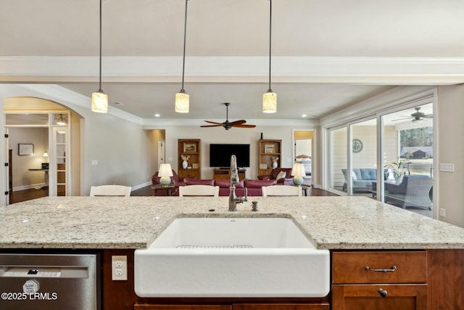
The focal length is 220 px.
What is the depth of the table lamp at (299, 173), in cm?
378.1
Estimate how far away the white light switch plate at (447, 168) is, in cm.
315.8
